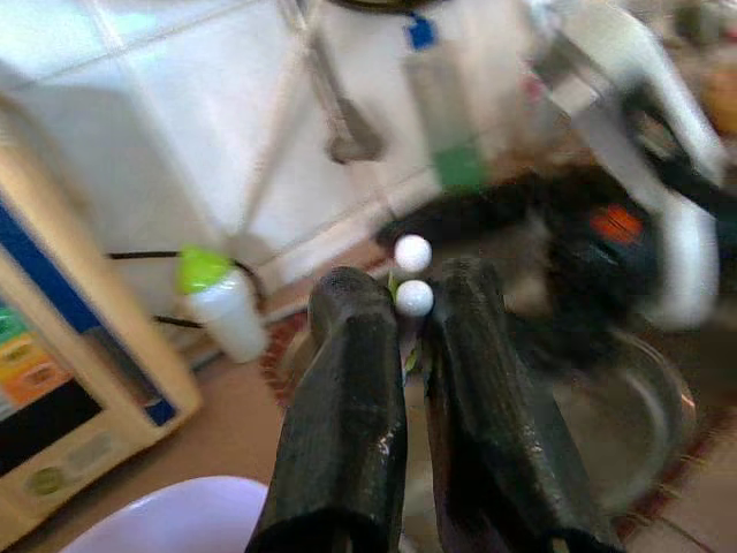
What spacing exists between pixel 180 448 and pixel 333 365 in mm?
328

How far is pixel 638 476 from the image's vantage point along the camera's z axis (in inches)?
8.64

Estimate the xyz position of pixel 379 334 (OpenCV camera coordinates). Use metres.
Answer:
(0.001, 0.009, 0.076)

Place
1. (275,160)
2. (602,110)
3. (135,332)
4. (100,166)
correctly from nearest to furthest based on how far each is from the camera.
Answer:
(602,110)
(135,332)
(100,166)
(275,160)

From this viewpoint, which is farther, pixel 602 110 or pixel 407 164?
pixel 407 164

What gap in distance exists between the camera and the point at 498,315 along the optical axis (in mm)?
79

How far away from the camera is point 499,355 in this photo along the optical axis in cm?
6.7

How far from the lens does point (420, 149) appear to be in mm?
583

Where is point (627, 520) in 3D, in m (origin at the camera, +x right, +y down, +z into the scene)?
(0.114, 0.107, 0.204)

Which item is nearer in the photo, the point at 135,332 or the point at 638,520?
the point at 638,520

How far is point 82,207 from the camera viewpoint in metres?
0.412

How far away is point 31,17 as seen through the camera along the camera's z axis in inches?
14.68

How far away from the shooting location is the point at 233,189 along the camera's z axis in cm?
47.5

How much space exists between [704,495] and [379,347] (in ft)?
0.682

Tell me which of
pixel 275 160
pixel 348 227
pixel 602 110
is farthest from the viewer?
pixel 348 227

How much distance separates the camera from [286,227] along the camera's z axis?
1.680 ft

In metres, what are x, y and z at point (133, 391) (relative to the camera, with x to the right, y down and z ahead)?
(-0.161, 0.076, 0.313)

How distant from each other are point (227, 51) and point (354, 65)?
13.8cm

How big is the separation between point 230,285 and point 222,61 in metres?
0.227

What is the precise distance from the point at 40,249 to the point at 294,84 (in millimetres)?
299

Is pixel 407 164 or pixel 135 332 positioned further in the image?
pixel 407 164

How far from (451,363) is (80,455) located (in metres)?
0.327

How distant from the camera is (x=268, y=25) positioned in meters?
0.463
